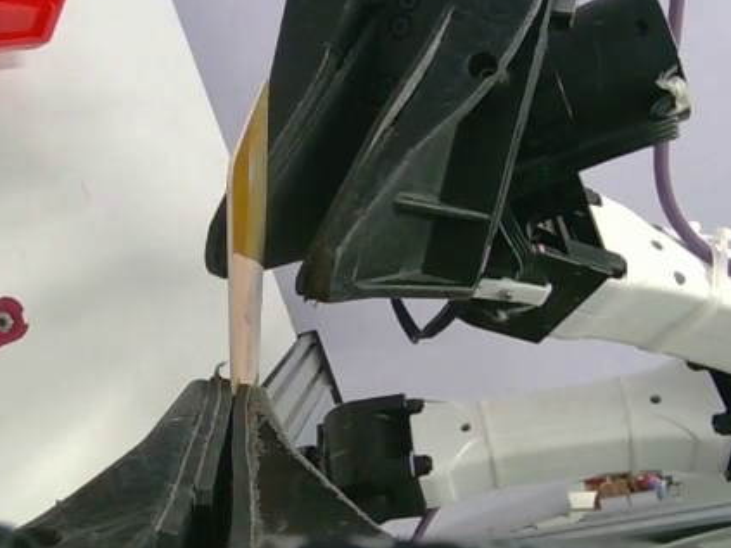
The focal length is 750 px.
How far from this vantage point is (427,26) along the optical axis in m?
0.215

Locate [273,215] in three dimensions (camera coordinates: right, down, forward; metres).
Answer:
(-0.024, -0.015, 0.189)

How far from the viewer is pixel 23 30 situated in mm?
417

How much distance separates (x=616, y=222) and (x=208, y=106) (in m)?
0.494

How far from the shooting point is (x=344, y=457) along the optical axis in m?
0.516

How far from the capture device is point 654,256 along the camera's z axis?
15.06 inches

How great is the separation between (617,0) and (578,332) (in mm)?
156

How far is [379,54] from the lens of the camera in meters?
0.216

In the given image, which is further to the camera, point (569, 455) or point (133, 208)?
point (133, 208)

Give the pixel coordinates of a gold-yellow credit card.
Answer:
(249, 244)

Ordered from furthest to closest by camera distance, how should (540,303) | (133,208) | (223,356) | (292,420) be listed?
(292,420), (223,356), (133,208), (540,303)

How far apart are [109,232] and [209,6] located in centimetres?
37.0

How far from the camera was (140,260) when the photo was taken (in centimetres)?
53.3

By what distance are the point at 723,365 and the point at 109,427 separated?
34.7 cm

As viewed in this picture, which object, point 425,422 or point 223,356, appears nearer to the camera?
point 425,422

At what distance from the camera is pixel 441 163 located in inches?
8.40

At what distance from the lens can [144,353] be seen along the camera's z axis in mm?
499

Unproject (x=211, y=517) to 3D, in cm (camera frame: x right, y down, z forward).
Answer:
(-1.9, 3.0, 9.0)
